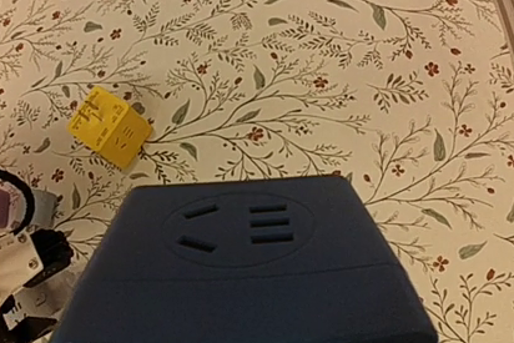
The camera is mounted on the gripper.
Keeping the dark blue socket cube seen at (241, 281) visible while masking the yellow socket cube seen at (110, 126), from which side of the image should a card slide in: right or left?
left

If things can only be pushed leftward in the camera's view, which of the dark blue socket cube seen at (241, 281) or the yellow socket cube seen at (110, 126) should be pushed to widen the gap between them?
the yellow socket cube

